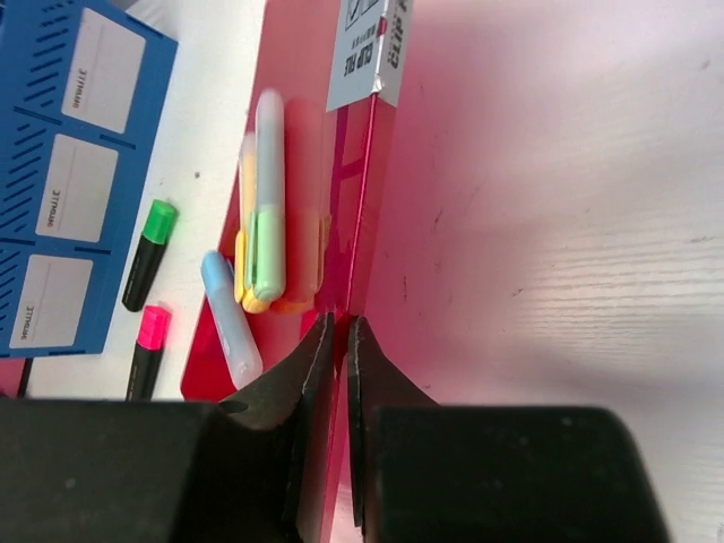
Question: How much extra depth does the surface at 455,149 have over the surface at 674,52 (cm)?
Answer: around 5.5 centimeters

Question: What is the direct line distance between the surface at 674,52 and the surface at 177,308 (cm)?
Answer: around 37.2 centimeters

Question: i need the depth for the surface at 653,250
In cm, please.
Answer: around 18.6 centimeters

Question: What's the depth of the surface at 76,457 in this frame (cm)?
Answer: around 3.1 centimeters

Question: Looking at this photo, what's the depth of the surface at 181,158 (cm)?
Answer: around 39.7 centimeters

